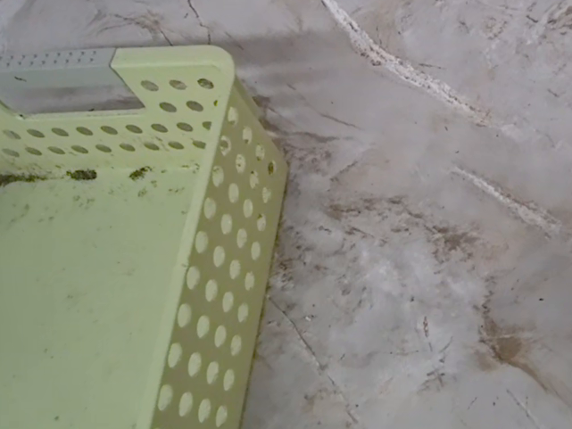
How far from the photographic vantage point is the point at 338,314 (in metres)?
0.320

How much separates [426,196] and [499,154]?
0.152 ft

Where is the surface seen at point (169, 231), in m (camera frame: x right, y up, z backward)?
(-0.057, -0.008, -0.381)

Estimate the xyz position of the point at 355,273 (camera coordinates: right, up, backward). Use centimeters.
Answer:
(3.9, -2.9, -32.6)

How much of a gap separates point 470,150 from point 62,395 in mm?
241

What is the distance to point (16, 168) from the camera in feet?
1.428

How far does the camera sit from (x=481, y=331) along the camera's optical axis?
11.20 inches

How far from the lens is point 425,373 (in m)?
0.289

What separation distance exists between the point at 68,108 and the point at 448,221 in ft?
0.680

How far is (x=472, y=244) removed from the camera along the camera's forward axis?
0.304 metres

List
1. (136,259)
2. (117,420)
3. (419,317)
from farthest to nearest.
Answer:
1. (136,259)
2. (117,420)
3. (419,317)

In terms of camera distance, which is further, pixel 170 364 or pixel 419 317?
pixel 419 317

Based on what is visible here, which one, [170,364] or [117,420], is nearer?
[170,364]

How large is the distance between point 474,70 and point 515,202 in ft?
0.288

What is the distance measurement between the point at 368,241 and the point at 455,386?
89 millimetres

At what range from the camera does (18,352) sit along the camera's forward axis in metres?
0.386

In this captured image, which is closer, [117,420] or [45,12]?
[117,420]

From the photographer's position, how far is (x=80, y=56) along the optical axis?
34.2 cm

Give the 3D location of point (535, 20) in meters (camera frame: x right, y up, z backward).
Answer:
(0.152, 0.113, -0.343)

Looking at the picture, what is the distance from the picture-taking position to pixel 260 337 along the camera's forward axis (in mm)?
334

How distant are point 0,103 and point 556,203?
0.969ft

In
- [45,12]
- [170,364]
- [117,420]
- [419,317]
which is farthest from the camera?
[45,12]

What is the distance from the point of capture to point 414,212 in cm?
32.6
